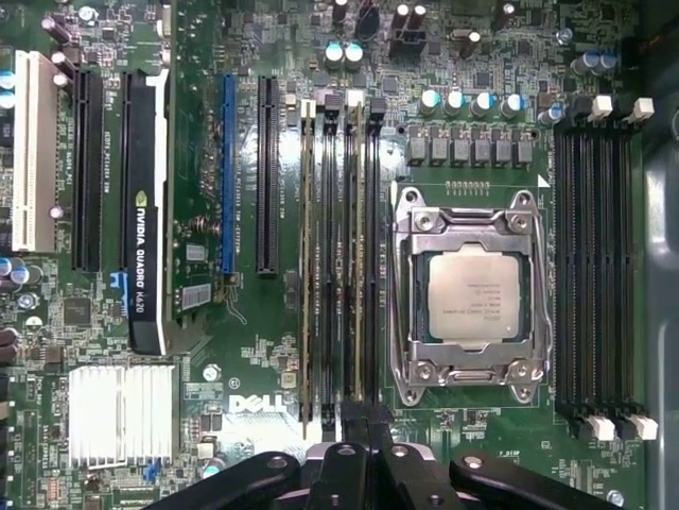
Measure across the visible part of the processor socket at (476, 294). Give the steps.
Actual span ~ 7.5 cm
Endpoints: (390, 294), (545, 294)
Span in pixels = 545 - 390 = 155 px
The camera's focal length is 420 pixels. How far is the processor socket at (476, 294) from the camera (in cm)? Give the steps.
Distance = focal length * actual span / span in pixels = 420 * 7.5 / 155 = 20.3 cm
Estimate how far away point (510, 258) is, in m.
0.196
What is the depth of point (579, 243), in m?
0.204
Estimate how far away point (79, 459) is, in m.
0.182
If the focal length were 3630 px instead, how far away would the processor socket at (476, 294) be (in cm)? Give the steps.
Distance = focal length * actual span / span in pixels = 3630 * 7.5 / 155 = 175.6 cm
